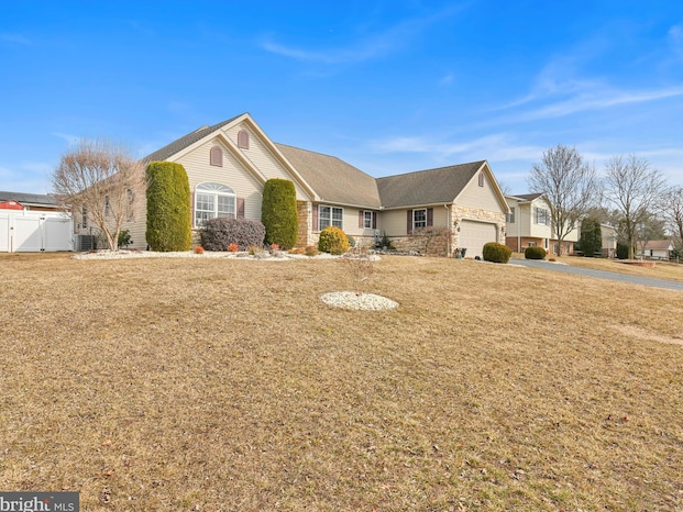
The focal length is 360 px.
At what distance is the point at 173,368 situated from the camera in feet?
15.9

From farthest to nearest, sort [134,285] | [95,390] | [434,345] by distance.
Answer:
[134,285] > [434,345] > [95,390]

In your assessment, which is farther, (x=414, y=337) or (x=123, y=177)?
(x=123, y=177)

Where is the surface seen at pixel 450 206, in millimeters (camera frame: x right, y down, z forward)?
(6818, -3133, 22534)

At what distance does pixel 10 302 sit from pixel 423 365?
7.63 metres

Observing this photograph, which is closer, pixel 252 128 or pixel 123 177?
pixel 123 177

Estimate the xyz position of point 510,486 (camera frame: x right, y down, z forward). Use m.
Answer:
(1.45, 1.97, 3.08)

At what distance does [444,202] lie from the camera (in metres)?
22.5

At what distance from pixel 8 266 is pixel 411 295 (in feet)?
38.2

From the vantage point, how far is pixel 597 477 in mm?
3272

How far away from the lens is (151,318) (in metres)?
6.52

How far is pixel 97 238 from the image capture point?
19.6 meters

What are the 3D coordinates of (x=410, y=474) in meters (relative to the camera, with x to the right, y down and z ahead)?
(0.61, 1.93, 3.19)

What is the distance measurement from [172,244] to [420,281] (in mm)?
10176

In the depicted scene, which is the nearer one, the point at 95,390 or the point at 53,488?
the point at 53,488

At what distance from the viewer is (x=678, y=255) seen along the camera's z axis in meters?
46.9

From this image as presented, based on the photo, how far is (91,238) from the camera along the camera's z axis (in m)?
19.5

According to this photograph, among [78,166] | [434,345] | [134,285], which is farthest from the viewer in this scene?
[78,166]

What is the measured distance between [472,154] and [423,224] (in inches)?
419

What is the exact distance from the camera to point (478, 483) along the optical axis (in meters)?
3.09

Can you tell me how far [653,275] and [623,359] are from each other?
20608mm

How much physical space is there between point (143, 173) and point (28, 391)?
1226 centimetres

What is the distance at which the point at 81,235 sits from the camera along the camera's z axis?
64.4 ft
